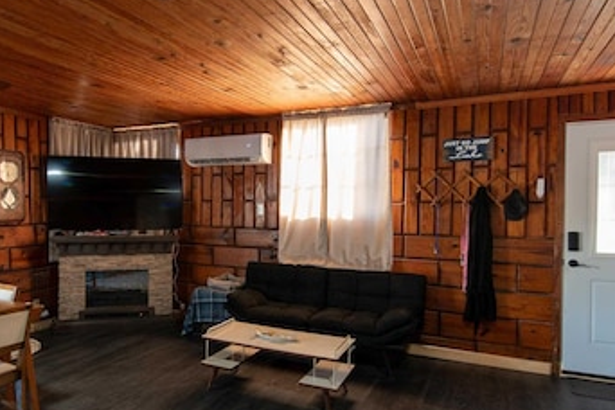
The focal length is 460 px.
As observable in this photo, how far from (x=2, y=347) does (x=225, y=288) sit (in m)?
2.79

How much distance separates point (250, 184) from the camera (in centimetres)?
545

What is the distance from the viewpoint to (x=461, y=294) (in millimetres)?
4641

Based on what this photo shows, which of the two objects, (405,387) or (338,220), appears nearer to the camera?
(405,387)

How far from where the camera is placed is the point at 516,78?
4.05m

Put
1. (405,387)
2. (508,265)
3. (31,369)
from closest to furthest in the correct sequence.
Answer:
(31,369), (405,387), (508,265)

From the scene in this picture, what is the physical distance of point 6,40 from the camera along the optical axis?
107 inches

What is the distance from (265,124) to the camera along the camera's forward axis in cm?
542

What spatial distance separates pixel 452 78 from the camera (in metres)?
3.99

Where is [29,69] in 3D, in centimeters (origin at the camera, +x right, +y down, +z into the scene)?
(-216, -106, 331)

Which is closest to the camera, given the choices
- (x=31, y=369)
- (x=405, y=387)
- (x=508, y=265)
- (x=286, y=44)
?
(x=31, y=369)

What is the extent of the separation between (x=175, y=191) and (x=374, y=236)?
2.40 m

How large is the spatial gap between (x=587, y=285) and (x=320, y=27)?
127 inches

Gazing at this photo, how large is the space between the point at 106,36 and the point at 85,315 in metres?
3.61

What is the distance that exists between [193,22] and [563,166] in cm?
342

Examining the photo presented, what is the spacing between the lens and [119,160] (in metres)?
5.24

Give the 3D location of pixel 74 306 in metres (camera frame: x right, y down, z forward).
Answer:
(-2.75, 1.19, 5.03)

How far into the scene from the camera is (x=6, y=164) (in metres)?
4.40

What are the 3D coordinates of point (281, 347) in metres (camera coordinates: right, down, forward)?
(-0.21, 1.04, 3.33)

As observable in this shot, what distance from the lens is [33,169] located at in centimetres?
489

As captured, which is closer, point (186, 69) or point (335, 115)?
point (186, 69)

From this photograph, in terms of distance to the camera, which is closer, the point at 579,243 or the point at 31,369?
the point at 31,369

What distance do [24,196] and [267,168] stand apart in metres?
2.75
